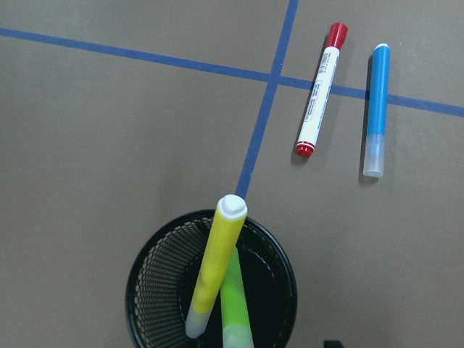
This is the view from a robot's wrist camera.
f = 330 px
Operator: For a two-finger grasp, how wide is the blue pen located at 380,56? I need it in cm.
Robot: 1.4 cm
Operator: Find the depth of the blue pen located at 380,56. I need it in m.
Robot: 0.310 m
